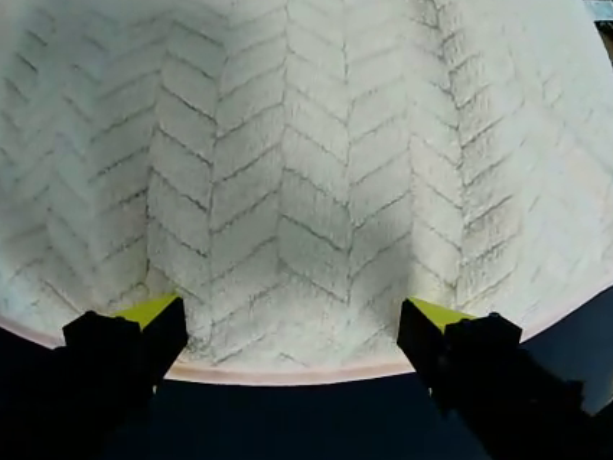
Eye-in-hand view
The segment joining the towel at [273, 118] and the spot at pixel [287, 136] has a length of 0.9 centimeters.
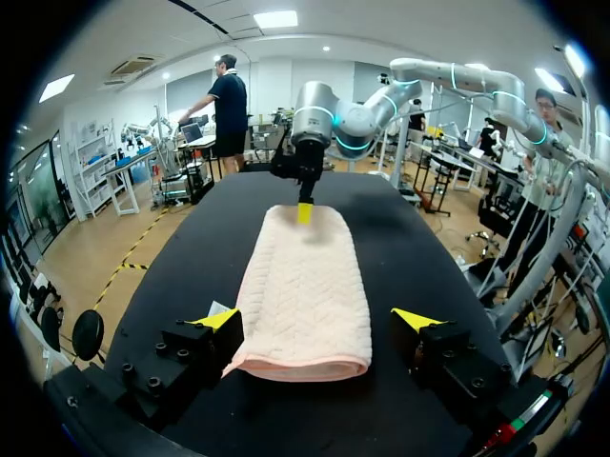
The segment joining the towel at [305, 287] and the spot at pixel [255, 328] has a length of 9.6 centimeters.
